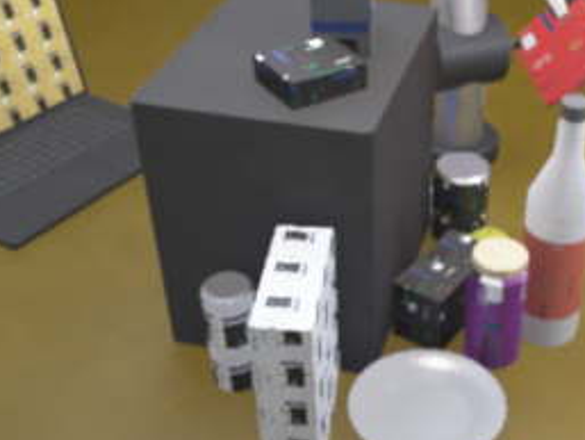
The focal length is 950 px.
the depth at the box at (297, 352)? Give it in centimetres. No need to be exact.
85
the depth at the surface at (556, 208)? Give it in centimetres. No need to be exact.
98
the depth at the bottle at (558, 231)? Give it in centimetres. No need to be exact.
99
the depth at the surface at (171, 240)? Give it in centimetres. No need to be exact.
104
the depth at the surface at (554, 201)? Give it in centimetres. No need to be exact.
98
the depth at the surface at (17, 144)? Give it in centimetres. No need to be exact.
150
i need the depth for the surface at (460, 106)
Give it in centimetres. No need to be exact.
137
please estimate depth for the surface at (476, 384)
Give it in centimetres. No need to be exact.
103
